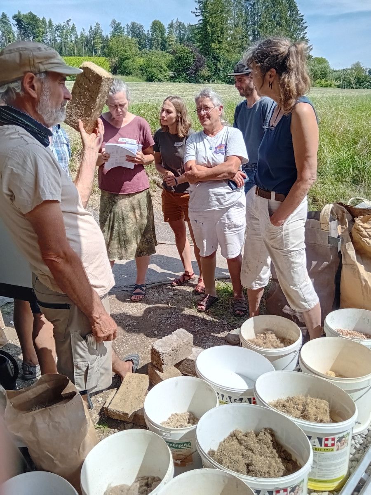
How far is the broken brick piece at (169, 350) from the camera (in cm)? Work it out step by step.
Opposite edges: (151, 362), (193, 336)
Physical span ≈ 33.9 cm
Span in the image = √((193 - 151)² + (362 - 336)²) = 49 px
Focal length ≈ 380 px
Distance from the camera = focal length · physical span / span in the image = 380 · 33.9 / 49 = 262.9 cm
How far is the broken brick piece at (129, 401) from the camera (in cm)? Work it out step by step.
Opposite edges: (144, 374), (117, 419)
Physical span ≈ 33.7 cm
Span in the image = √((144 - 117)² + (419 - 374)²) = 52 px
Distance from the camera = focal length · physical span / span in the image = 380 · 33.7 / 52 = 246.3 cm
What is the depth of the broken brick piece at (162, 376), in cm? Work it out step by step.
Opposite edges: (147, 374), (182, 374)
Physical span ≈ 23.4 cm
Span in the image = 182 - 147 = 35 px
Distance from the camera = focal length · physical span / span in the image = 380 · 23.4 / 35 = 254.1 cm
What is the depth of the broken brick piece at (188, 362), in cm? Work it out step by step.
Opposite edges: (194, 346), (187, 375)
Physical span ≈ 21.2 cm
Span in the image = √((194 - 187)² + (375 - 346)²) = 30 px
Distance from the camera = focal length · physical span / span in the image = 380 · 21.2 / 30 = 268.5 cm
